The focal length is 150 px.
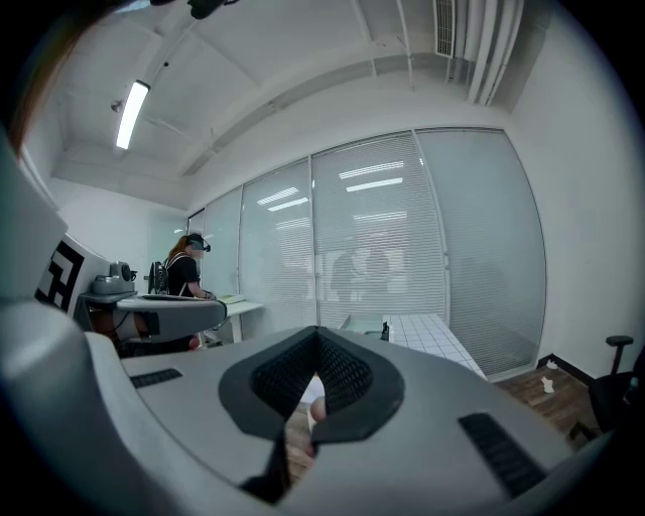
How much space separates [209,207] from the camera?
2.30m

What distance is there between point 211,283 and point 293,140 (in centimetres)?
236.7

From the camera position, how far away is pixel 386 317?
3.121 feet

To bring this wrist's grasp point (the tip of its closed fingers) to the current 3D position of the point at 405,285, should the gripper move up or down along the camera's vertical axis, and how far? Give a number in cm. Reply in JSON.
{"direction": "down", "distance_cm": 17.6}

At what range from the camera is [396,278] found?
1.08 metres

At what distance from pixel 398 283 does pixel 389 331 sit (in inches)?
23.37

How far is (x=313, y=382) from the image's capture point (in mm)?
402

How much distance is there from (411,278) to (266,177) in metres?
1.92

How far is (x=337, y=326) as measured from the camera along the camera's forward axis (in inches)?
49.07

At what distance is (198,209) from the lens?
2.46 metres

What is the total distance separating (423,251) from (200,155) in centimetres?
393.8

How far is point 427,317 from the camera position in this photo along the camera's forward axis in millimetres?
804

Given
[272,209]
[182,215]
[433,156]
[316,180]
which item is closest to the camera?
[433,156]

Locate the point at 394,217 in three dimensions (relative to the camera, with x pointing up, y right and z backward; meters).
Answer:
(0.300, 0.578, -1.112)

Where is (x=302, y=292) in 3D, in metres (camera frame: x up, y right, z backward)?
(-0.355, -0.173, -1.405)

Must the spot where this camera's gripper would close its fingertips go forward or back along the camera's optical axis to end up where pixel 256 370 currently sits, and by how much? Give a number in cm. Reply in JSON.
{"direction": "back", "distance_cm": 5.1}

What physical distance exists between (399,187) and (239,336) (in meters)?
2.00

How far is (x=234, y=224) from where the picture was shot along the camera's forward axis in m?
1.91

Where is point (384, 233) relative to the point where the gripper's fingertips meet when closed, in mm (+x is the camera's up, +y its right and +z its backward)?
(226, 505, -1033)

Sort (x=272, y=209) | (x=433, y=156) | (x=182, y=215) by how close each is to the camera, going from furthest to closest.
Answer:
(x=182, y=215), (x=272, y=209), (x=433, y=156)

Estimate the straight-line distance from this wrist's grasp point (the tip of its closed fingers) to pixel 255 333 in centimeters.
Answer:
192.9

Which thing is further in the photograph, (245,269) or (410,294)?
(245,269)

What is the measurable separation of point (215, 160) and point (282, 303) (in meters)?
3.10

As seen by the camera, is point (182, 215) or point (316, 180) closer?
point (316, 180)

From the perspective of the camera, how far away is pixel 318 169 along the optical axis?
4.712ft

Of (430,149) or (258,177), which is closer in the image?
(430,149)

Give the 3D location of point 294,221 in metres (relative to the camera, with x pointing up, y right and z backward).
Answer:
(0.343, -0.266, -1.500)
